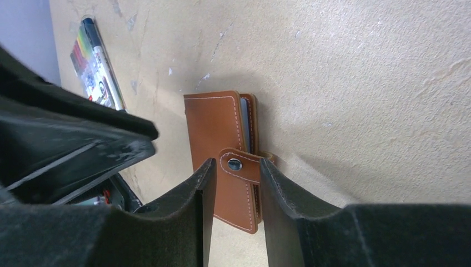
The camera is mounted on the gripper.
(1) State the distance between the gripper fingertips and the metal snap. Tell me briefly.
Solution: It measures 0.5 inches.
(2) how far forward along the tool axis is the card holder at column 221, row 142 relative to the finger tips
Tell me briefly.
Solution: The card holder: 1.0 inches.
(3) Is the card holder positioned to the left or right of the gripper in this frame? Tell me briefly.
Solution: Left for the card holder.
